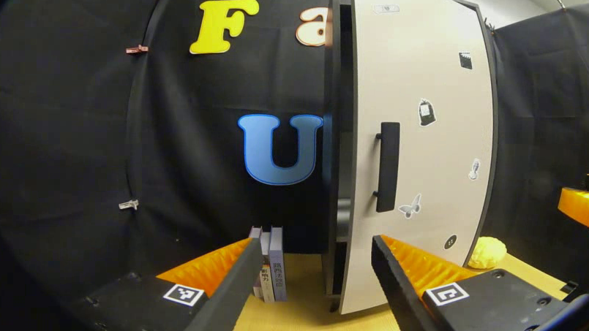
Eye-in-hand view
(1) Range to the tall beige flat-panel cabinet door at (416, 141)? Reply in plain English.
Solution: Depth: 35.7cm.
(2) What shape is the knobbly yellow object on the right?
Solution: It is roughly round, like a ball.
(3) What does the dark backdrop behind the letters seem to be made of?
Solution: It seems to be made of fabric.
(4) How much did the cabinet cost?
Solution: Can't tell from the photo.
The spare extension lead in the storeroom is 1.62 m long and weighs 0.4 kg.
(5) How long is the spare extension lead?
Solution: 1.62 m
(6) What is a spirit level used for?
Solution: It is used to check whether a surface is level or upright.
